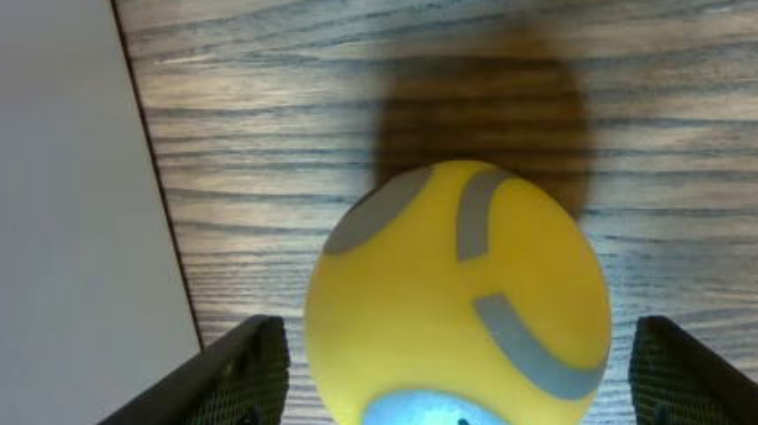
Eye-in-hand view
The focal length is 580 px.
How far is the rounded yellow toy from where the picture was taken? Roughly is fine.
about 3 inches
